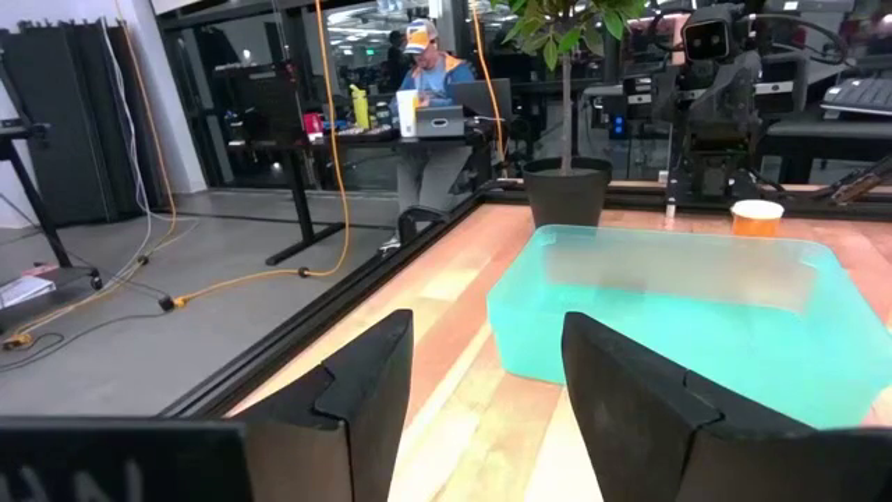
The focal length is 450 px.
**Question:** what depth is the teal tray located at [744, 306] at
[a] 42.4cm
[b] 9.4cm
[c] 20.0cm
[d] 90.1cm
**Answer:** a

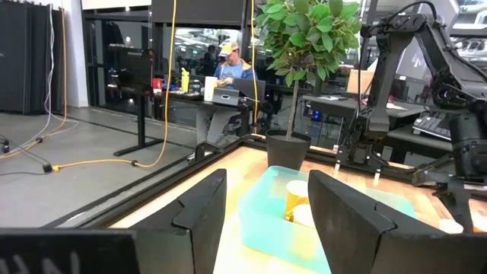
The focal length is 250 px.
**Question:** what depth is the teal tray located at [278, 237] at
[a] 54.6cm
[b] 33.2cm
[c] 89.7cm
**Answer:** b

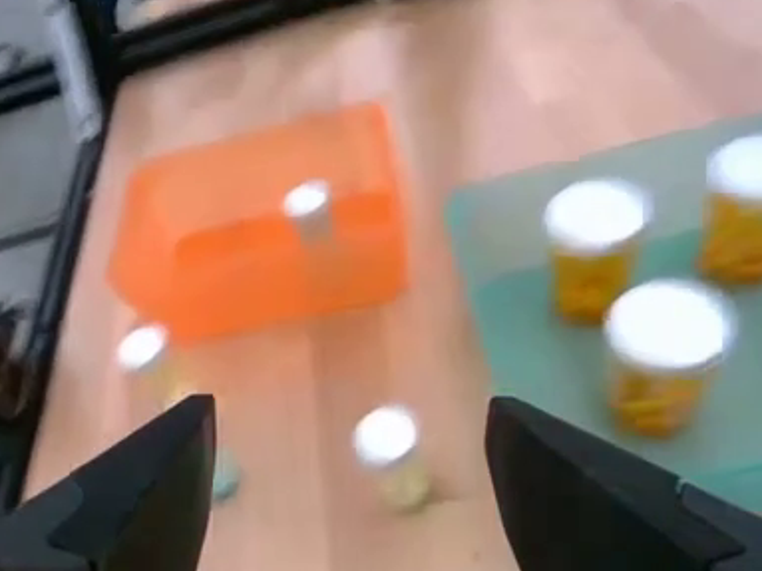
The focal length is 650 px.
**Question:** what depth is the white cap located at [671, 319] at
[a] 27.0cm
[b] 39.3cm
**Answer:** a

